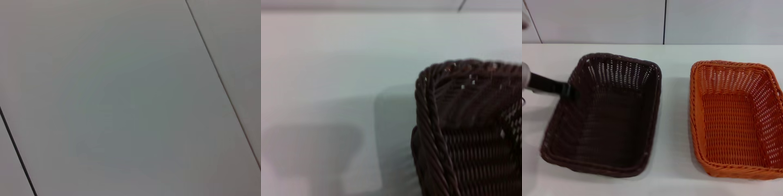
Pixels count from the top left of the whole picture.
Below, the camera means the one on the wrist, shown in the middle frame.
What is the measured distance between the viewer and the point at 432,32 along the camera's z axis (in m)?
0.453

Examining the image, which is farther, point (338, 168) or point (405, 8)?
point (405, 8)

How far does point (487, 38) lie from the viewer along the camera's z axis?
479 mm

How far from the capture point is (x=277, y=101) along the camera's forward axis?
0.324 meters

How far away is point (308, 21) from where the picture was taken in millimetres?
394

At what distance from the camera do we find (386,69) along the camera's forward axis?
389mm

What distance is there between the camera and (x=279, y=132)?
305 millimetres

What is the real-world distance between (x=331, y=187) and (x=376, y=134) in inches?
3.38

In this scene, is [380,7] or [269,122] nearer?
[269,122]

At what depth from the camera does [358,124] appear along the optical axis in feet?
1.093

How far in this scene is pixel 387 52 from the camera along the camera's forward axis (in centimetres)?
40.8

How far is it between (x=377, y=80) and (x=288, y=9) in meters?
0.172

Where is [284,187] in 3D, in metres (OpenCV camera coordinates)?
(-0.115, 0.098, 0.277)

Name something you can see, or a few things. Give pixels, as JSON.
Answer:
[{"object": "brown basket", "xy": [465, 130]}]

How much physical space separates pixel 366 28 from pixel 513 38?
292 mm

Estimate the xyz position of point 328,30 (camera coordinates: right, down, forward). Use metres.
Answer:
(-0.096, -0.110, 0.399)

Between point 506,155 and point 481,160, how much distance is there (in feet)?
0.134
